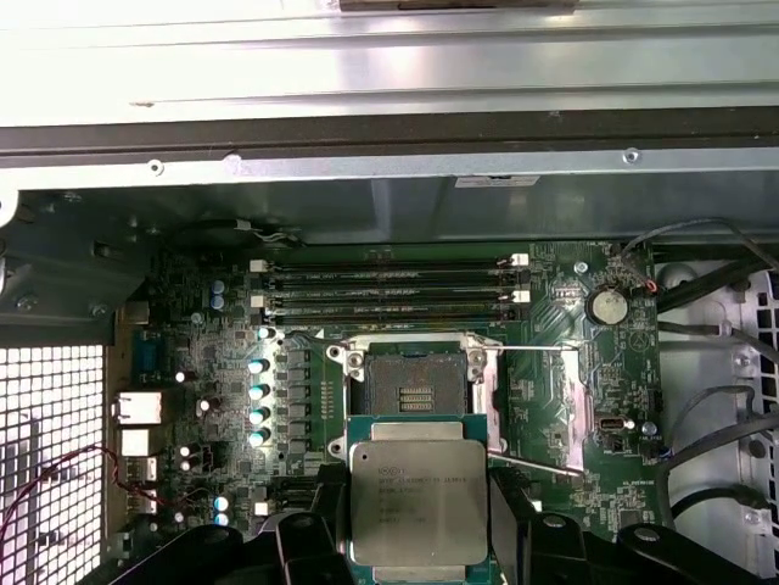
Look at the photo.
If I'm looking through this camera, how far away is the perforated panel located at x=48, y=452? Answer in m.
0.208 m
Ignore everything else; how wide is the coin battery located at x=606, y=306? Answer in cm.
2.3 cm
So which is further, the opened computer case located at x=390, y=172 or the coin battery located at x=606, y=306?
the coin battery
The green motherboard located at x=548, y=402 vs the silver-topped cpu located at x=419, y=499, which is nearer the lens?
the silver-topped cpu
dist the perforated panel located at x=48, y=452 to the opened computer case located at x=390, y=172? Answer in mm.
195 mm
